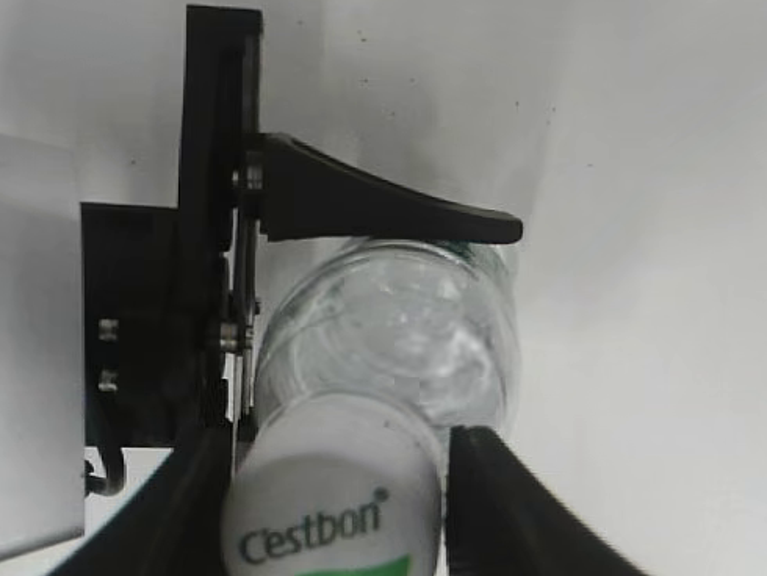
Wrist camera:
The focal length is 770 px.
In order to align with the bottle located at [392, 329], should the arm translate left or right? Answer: Right.
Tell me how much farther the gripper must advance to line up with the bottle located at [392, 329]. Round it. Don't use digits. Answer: Four centimetres.
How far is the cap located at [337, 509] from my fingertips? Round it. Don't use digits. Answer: Two centimetres.
